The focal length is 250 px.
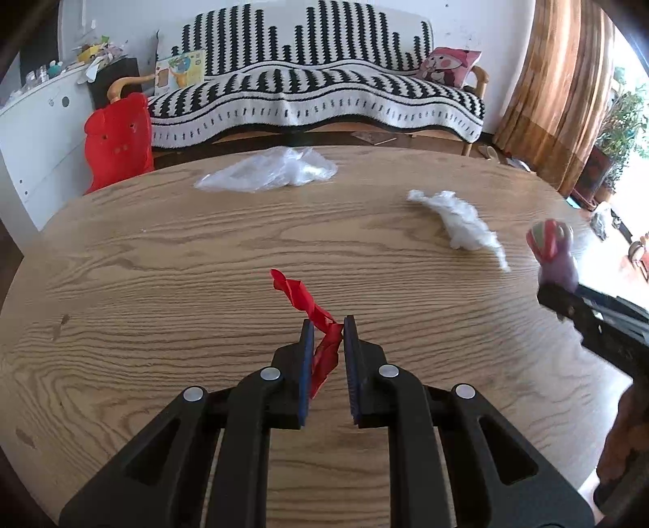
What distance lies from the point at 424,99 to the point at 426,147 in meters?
0.654

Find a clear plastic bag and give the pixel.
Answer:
(272,169)

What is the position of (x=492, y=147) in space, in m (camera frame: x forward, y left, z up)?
(1.621, -1.448, 0.996)

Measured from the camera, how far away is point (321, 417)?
13.6cm

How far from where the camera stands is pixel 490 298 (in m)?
0.196

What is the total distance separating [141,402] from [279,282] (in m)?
0.148

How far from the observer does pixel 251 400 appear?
0.062 m

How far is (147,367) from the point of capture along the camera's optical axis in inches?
5.69

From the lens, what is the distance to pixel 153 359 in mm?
150

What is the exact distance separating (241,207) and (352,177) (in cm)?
14.5

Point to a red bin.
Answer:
(120, 140)

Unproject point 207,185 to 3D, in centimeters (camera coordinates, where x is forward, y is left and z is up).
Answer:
(26.5, 14.1, 9.3)

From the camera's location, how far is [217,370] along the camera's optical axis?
15.2cm

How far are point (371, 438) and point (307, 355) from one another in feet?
0.304

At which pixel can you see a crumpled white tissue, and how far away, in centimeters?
(463, 221), 21.7 centimeters

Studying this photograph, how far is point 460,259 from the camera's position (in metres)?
0.224

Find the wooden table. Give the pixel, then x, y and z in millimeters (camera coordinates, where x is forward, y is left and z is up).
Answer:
(162, 260), at (211, 162, 3)

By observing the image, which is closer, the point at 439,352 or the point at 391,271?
the point at 439,352

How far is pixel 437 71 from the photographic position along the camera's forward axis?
2.741 ft

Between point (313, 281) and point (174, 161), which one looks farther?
point (174, 161)

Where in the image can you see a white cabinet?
[37,122]

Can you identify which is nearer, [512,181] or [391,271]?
[391,271]

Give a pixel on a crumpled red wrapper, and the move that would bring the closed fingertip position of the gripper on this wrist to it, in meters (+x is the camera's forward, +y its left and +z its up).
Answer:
(330, 342), offset (-0.017, -0.003, -0.002)
